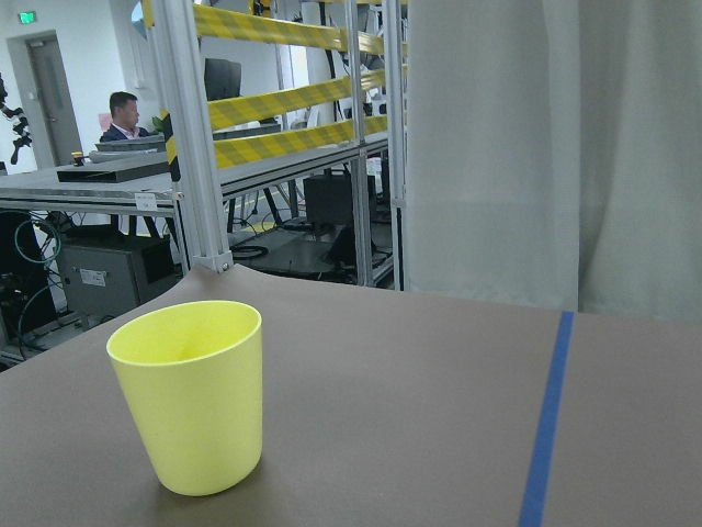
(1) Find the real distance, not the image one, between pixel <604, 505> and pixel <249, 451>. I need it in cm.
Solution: ~18.4cm
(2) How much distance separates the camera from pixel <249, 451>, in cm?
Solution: ~28.2cm
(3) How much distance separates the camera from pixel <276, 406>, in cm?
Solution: ~35.3cm
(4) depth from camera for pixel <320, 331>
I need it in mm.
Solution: ~462mm
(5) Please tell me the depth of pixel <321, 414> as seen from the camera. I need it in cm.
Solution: ~34.1cm
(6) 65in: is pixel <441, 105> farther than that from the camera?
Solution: nope
